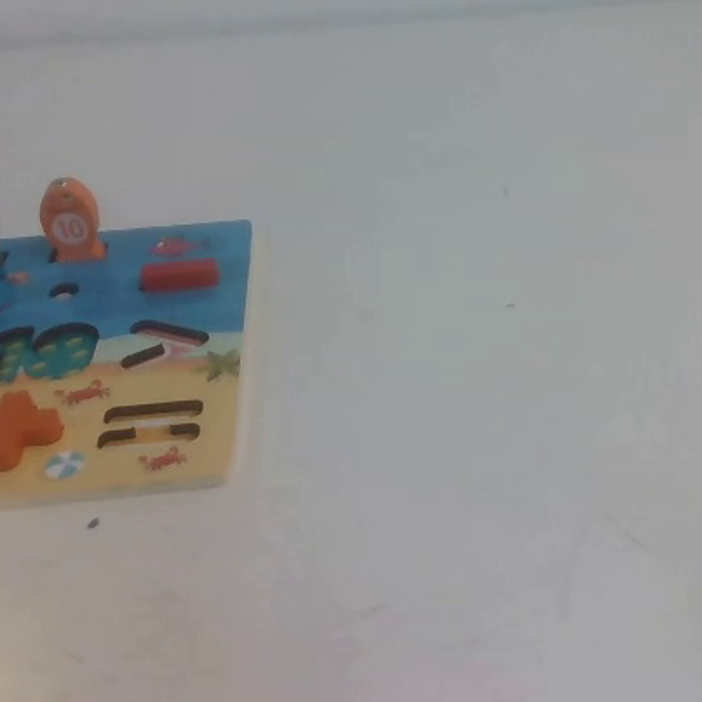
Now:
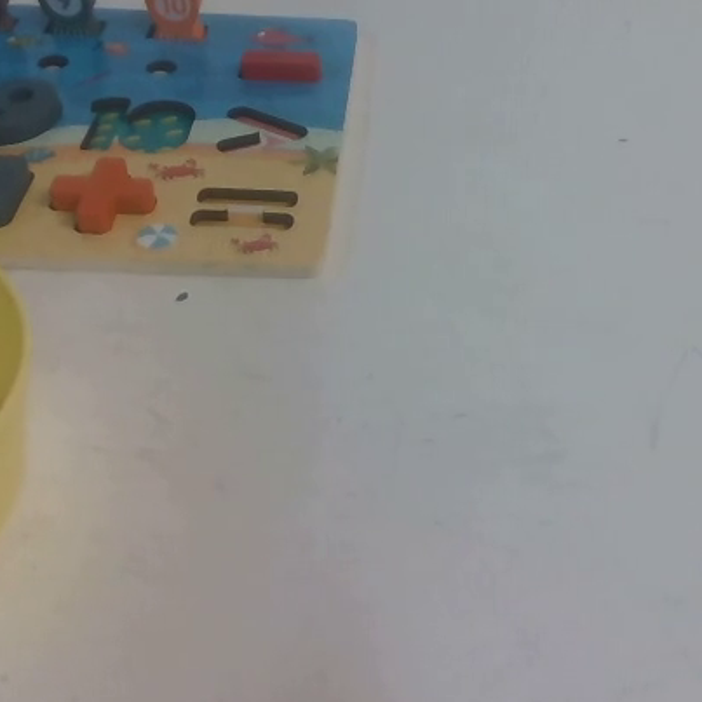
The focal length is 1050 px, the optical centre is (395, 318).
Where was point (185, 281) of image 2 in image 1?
[95, 507]
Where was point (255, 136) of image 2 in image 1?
[158, 348]
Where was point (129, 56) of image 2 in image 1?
[32, 283]
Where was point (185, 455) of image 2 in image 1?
[103, 695]
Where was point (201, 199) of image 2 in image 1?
[107, 420]
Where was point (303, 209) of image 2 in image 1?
[209, 417]
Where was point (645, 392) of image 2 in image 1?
[553, 561]
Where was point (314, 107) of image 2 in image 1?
[214, 310]
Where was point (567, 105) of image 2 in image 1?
[455, 277]
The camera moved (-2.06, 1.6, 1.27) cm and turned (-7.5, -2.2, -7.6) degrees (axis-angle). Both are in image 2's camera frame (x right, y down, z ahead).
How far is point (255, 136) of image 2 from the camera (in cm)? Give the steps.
In image 1: (158, 348)
Lens distortion: small
Corrected for the turn = (158, 348) rotated by (7.5, 2.2, 7.6) degrees = (206, 182)
Disparity in x = 206 - 255 = -49 px
Pixels from centre = 206 - 395 = -189 px
Depth = (focal length · move right - pixels from centre · move ahead) / disparity = (1050 · (-2.06) - (-189) · 1.27) / (-49) = (-2163 - (-240.03)) / (-49) = -1922.97 / (-49) = 39.2 cm
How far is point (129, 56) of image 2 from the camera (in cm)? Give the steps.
In image 1: (32, 283)
Lens distortion: small
Corrected for the turn = (32, 283) rotated by (7.5, 2.2, 7.6) degrees = (88, 100)
Disparity in y = 100 - 56 = 44 px
Pixels from centre = 100 - 318 = -218 px
Depth = (focal length · move down - pixels from centre · move ahead) / disparity = (1050 · 1.6 - (-218) · 1.27) / 44 = (1680 - (-276.86)) / 44 = 1956.86 / 44 = 44.5 cm
